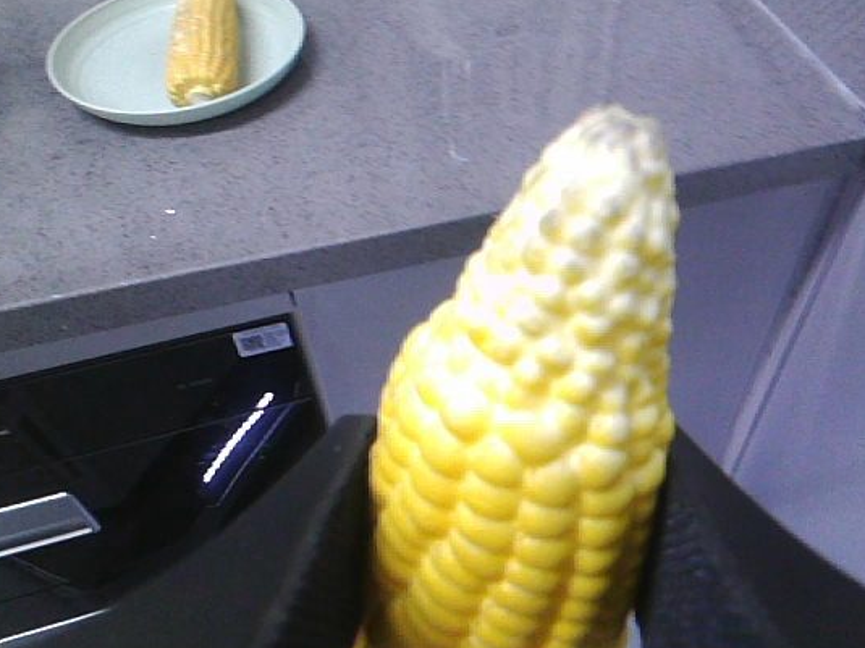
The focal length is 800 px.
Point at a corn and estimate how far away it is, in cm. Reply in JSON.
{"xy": [529, 420], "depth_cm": 9.1}
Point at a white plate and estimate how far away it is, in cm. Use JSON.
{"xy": [105, 62], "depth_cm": 67.4}
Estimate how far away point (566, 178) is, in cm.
9.1
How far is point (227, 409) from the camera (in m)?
0.672
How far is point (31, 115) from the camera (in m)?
0.637
